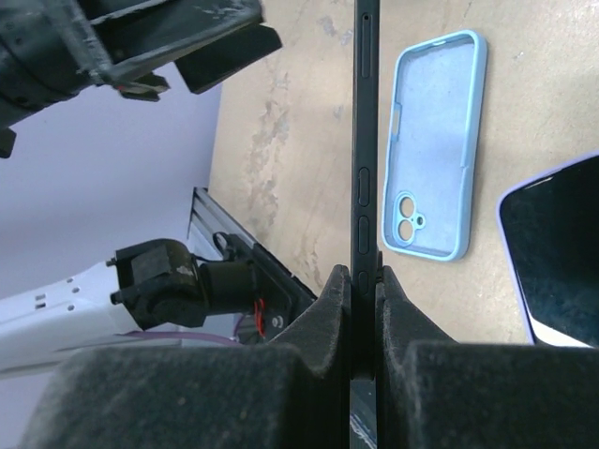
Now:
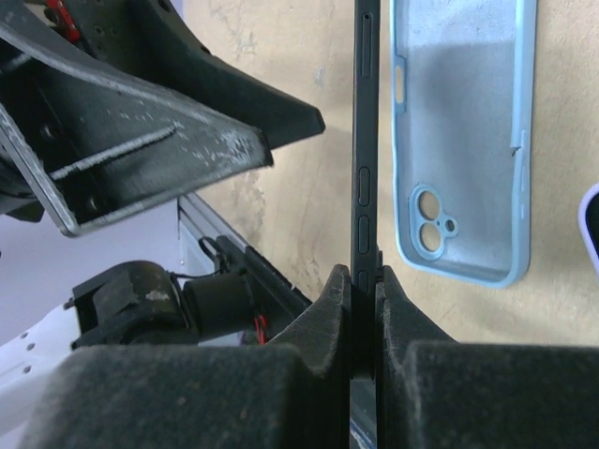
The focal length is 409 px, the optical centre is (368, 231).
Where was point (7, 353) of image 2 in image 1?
[54, 292]
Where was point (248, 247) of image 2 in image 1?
[256, 244]
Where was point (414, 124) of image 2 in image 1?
[403, 150]
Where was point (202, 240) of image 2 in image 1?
[216, 234]
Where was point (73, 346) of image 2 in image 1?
[112, 298]
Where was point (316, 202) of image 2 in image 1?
[322, 205]
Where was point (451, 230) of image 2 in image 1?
[420, 224]
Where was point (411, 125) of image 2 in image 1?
[400, 150]
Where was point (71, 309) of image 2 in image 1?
[112, 267]
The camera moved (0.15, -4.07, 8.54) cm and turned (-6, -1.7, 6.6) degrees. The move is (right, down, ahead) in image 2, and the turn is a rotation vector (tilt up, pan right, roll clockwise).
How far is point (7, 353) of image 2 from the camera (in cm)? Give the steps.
Same point in image 1: (54, 292)
Lens distortion: too large to triangulate
Depth ≈ 31.6 cm
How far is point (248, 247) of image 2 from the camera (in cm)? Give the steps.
Same point in image 1: (256, 244)
Lens distortion: small
Corrected for the turn = (256, 244) rotated by (6, 1.7, -6.6) degrees = (269, 213)
Parallax in y = 213 - 247 = -34 px
Pixels from centre = 213 - 231 = -18 px
Depth = (focal length · move down - pixels from centre · move ahead) / parallax = (409 · (-4.07) - (-18) · 8.54) / (-34) = (-1664.63 - (-153.72)) / (-34) = -1510.91 / (-34) = 44.4 cm
